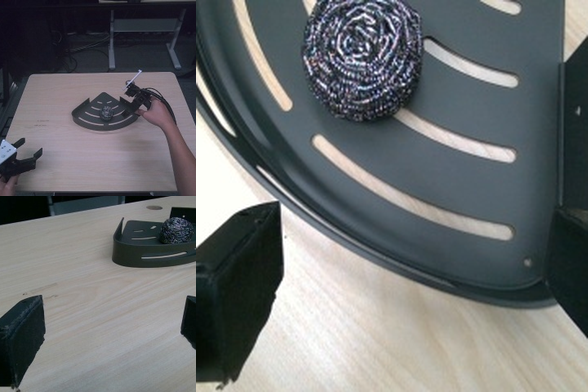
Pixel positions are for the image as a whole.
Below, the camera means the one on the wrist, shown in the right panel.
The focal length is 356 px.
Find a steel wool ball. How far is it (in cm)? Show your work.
Pixel: (374, 63)
Edges: (303, 60), (420, 60)
Size in the image = 420 − 303 = 117 px
Physical size ≈ 5.5 cm
Distance = focal length × physical size ÷ size in the image = 356 × 5.5 ÷ 117 = 16.7 cm
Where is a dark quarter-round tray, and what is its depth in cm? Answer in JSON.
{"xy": [523, 105], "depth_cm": 18.8}
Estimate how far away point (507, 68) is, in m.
0.191
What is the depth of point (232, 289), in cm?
6.9
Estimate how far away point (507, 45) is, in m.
0.192
